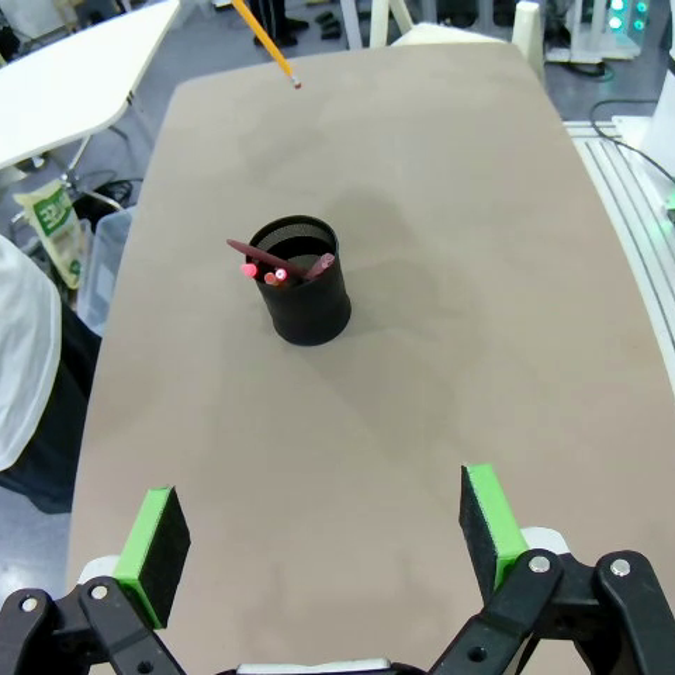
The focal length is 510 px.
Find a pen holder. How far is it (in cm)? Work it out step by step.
Location: (310, 308)
Edge pixels: (288, 217), (314, 345)
Size in pixels = √((314 − 288)² + (345 − 217)²) = 131 px
Actual size ≈ 12.7 cm
Depth = focal length × actual size / size in pixels = 510 × 12.7 / 131 = 49.4 cm
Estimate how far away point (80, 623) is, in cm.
9.6
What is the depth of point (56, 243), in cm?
167.9
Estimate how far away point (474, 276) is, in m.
0.51
